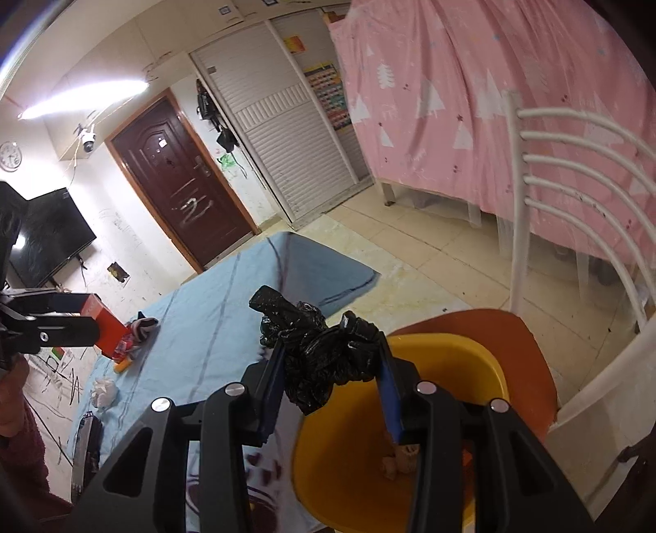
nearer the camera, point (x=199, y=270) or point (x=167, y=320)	Point (x=167, y=320)
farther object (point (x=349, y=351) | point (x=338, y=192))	Point (x=338, y=192)
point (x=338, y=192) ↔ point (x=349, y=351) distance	2.4 m
